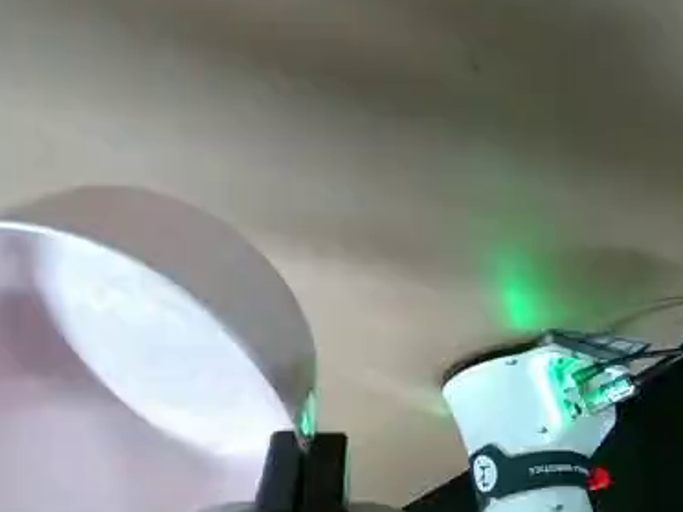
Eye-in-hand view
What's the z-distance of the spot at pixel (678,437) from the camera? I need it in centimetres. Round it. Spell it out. seventy-six centimetres
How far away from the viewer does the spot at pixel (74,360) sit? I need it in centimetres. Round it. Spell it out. twenty-two centimetres
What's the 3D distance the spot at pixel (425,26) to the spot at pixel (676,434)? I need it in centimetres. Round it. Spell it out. fifty-eight centimetres
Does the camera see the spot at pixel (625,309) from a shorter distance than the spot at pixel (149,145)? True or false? false
